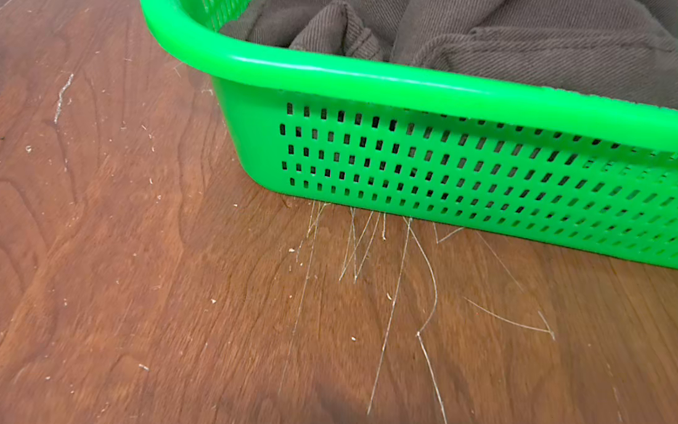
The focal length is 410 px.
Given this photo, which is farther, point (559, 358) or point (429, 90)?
point (559, 358)

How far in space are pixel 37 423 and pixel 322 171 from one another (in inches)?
6.20

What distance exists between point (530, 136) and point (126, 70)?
0.273 m

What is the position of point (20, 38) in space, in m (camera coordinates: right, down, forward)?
(-0.243, -0.121, 0.320)

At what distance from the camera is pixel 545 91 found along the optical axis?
15.1cm

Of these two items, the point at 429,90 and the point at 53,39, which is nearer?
the point at 429,90

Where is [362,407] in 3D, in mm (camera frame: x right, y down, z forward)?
(9, 76, 166)

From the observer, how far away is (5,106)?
0.268 m

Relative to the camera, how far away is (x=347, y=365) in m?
0.177

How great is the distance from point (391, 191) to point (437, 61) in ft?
0.206

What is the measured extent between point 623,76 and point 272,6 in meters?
0.191

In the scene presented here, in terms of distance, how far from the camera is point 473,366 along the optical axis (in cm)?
18.2

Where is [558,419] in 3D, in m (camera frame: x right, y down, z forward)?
(0.092, 0.082, 0.170)

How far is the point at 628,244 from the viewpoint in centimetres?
21.7

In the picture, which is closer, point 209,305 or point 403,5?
point 209,305

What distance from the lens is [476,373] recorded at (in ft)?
0.589

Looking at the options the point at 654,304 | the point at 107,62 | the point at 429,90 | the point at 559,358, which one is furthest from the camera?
the point at 107,62

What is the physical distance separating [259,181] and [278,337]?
87 mm

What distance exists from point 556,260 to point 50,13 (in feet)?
1.356

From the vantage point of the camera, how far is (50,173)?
0.770 ft

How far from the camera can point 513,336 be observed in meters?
0.193

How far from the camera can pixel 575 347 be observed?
19.1 cm

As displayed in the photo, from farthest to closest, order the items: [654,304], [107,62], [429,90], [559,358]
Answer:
1. [107,62]
2. [654,304]
3. [559,358]
4. [429,90]
